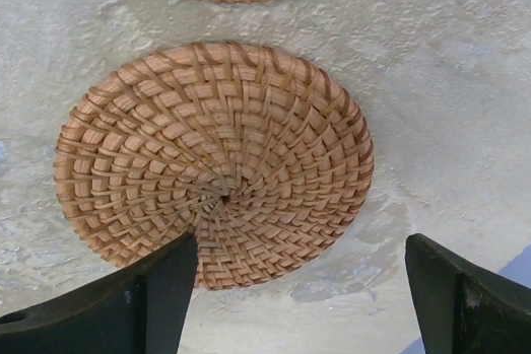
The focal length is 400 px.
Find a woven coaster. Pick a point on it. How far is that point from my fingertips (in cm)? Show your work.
Where the fingertips would meet: at (299, 241), depth ~ 15.0 cm
Woven coaster: at (230, 143), depth ~ 12.7 cm
Forward = object depth - fingertip depth = 12.7 - 15.0 = -2.3 cm
Right of the fingertips ~ -2.1 cm
Down from the fingertips ~ -3.3 cm
Total distance = sqrt(forward**2 + right**2 + down**2) = sqrt((-2.3)**2 + (-2.1)**2 + (-3.3)**2) = 4.5 cm
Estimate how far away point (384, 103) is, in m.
0.137
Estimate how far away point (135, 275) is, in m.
0.101
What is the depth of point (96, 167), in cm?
12.3
